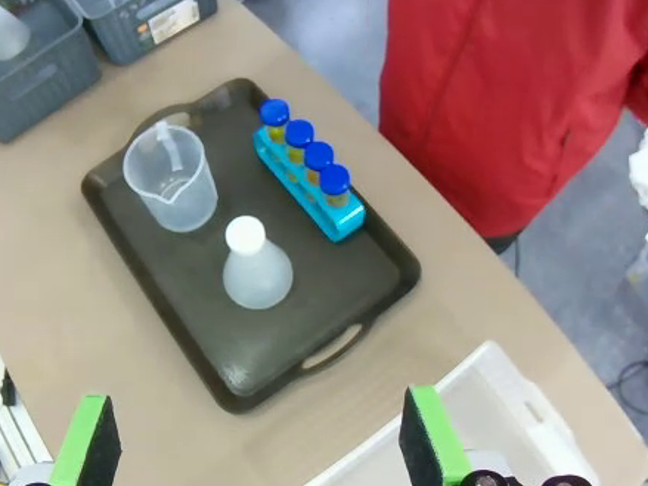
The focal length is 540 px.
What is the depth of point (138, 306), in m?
0.67
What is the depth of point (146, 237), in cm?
69.5
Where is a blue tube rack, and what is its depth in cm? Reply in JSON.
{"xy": [341, 222], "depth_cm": 61.6}
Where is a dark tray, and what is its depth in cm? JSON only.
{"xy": [248, 352], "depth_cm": 62.5}
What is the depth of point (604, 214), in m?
1.55
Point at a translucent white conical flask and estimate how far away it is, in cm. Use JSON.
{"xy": [259, 271], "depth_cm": 56.2}
